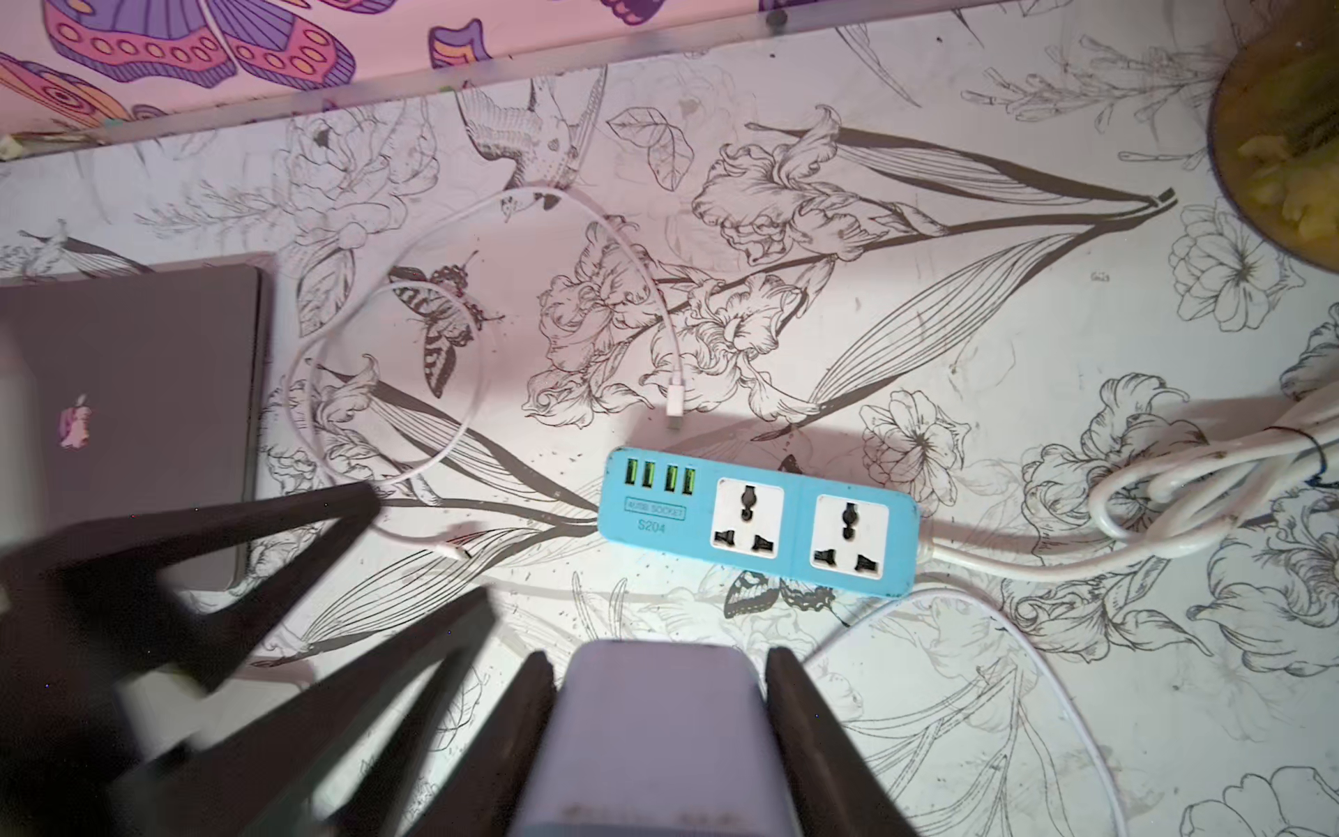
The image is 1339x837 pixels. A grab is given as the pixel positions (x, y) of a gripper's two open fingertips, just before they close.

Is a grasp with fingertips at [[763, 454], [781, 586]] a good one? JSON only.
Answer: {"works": true}

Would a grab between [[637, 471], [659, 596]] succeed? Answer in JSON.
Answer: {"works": false, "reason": "finger_hits_object"}

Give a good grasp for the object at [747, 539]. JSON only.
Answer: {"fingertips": [[742, 582], [759, 448]]}

